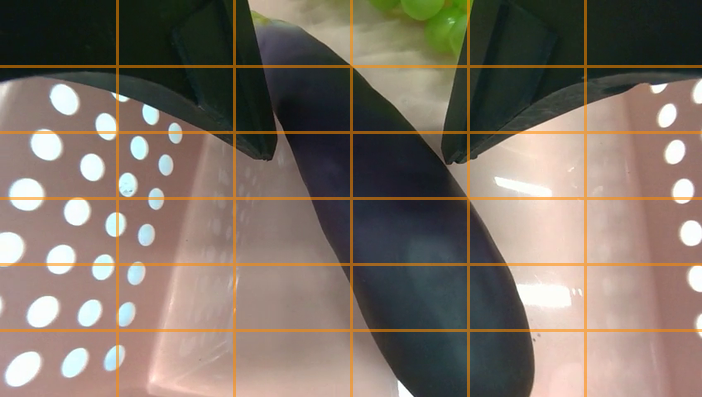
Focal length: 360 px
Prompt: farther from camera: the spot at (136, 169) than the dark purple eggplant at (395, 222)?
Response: yep

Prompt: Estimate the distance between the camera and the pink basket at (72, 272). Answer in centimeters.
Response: 10.8

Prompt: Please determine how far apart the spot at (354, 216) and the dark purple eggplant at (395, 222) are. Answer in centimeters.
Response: 1.3

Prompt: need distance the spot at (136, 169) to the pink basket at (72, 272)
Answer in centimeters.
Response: 4.2

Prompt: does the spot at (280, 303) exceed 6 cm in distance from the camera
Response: yep

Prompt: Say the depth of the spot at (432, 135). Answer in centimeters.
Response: 16.2

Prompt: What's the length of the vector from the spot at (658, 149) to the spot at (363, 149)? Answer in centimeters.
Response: 11.2

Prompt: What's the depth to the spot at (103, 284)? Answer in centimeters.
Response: 12.0

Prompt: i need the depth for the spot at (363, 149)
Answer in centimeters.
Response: 11.8

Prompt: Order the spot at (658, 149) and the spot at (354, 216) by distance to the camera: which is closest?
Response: spot at (354, 216)

